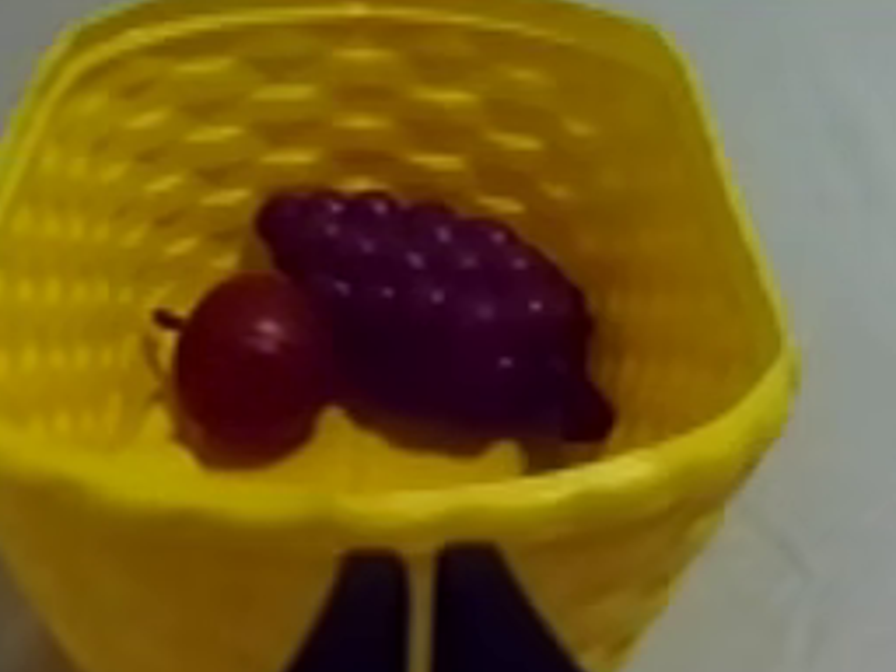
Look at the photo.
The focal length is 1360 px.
Q: Which vertical edge of the frame is not the closest one to the small red fruit at (257, 358), right or left?
A: Right
Q: If the robot turns its camera a little to the left, does the small red fruit at (257, 358) move toward the middle of the view?
A: Yes
